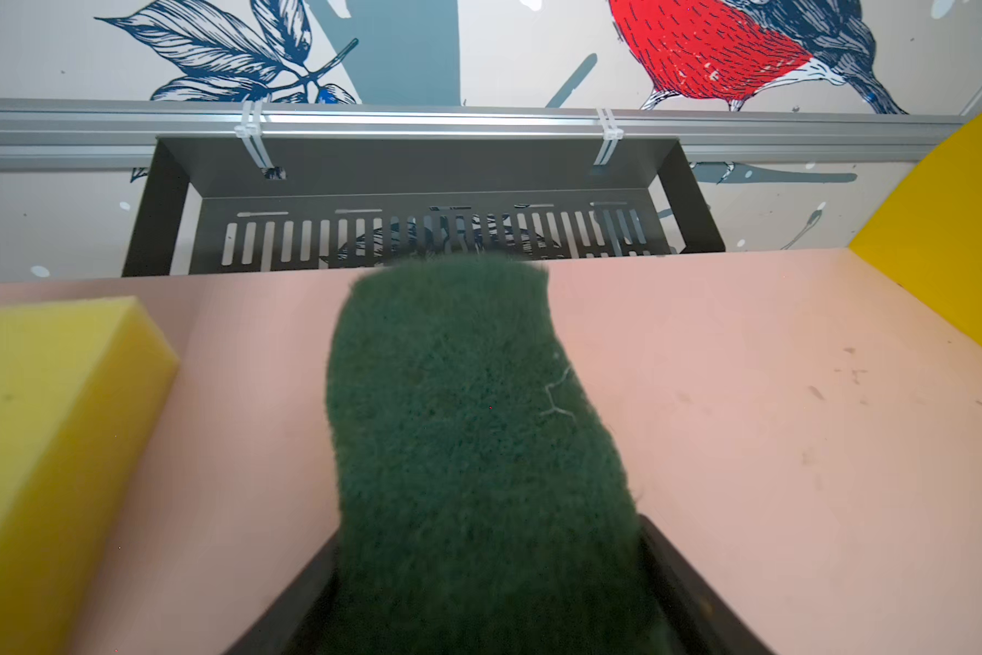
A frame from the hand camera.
For a straight-on approach to the yellow sponge seen at (75, 366), what lateral and vertical repositioning does the gripper need first?
A) 111 millimeters to the right, then 34 millimeters up B) 111 millimeters to the right, then 34 millimeters down C) 111 millimeters to the left, then 34 millimeters up D) 111 millimeters to the left, then 34 millimeters down

C

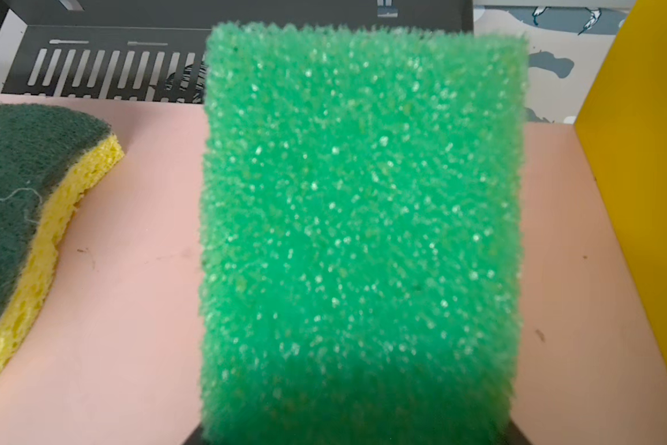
For a straight-on approach to the green-topped sponge seen at (360, 212), what lateral and vertical repositioning does the gripper need first?
A) 0 millimeters to the right, then 54 millimeters down B) 0 millimeters to the right, then 54 millimeters up

B

